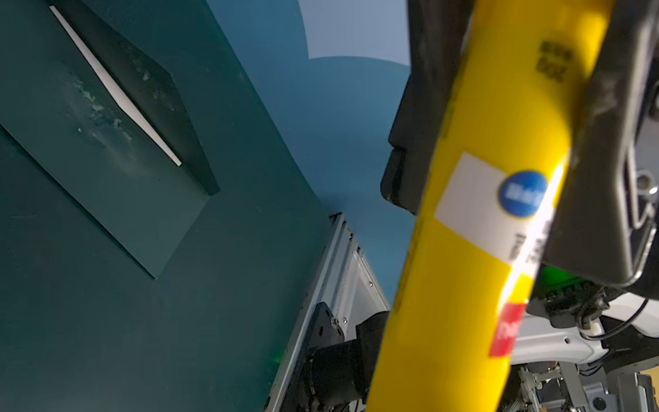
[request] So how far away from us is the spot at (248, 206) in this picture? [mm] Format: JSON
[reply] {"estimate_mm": 479}
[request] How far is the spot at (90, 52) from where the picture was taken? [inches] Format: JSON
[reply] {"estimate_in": 13.8}
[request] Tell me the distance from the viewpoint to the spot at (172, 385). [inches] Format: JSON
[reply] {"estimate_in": 12.7}
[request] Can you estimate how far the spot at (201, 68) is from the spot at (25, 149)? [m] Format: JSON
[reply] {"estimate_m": 0.235}
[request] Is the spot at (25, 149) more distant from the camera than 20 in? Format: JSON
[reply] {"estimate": false}
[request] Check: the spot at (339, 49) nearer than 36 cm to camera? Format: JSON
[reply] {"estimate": false}
